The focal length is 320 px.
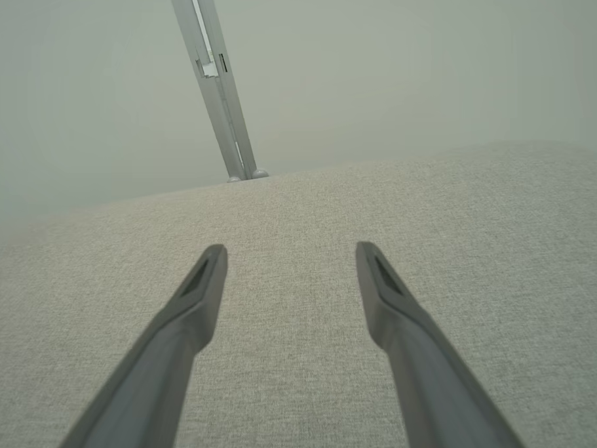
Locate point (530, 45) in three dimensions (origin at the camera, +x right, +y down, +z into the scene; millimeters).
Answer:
(445, -342, 633)

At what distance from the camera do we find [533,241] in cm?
26.1

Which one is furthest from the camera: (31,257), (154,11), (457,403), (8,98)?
(8,98)

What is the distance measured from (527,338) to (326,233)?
165 millimetres

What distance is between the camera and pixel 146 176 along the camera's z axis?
78.0 cm

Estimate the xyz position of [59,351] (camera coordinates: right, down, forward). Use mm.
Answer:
(-185, 99, 236)

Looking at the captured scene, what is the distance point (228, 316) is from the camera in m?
0.24

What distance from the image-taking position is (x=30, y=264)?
34.9 centimetres

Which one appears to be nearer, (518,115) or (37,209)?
(518,115)

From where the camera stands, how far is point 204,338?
83 millimetres

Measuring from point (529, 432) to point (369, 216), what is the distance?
0.652 feet

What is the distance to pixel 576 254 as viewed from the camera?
0.24 m

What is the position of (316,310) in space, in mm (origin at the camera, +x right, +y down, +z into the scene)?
(13, 62, 232)

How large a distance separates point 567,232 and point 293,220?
0.23 meters

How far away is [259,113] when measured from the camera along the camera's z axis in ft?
2.32

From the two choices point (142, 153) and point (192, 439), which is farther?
point (142, 153)

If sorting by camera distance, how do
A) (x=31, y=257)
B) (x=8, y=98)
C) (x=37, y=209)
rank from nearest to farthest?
(x=31, y=257) < (x=8, y=98) < (x=37, y=209)

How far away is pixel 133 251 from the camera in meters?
0.33

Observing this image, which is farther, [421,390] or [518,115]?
[518,115]

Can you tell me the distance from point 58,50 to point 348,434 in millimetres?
831

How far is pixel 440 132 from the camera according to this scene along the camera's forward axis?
0.72 meters

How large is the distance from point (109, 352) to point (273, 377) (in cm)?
12.8

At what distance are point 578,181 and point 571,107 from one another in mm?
509
